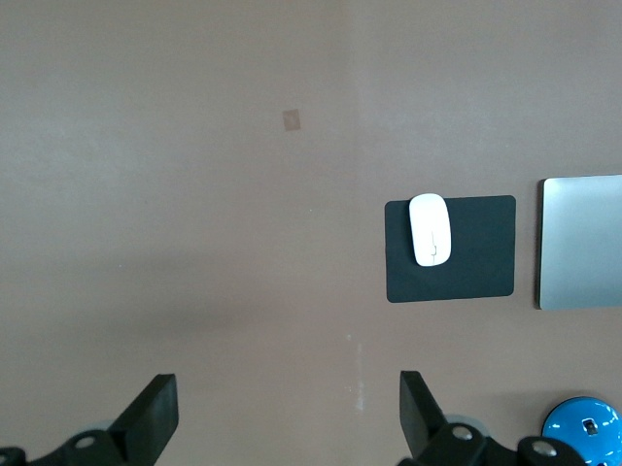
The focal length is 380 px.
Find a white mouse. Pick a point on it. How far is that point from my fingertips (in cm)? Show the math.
Where the fingertips would meet: at (290, 379), depth ~ 16.4 cm
White mouse: at (431, 228), depth ~ 57.2 cm
Ahead = object depth - fingertip depth = 57.2 - 16.4 = 40.8 cm
Right of the fingertips ~ 18.8 cm
Down from the fingertips ~ -7.5 cm
Straight-line distance = sqrt(ahead**2 + right**2 + down**2) = sqrt(40.8**2 + 18.8**2 + (-7.5)**2) = 45.5 cm
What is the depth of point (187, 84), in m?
0.547
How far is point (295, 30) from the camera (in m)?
0.539
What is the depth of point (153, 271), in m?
0.586
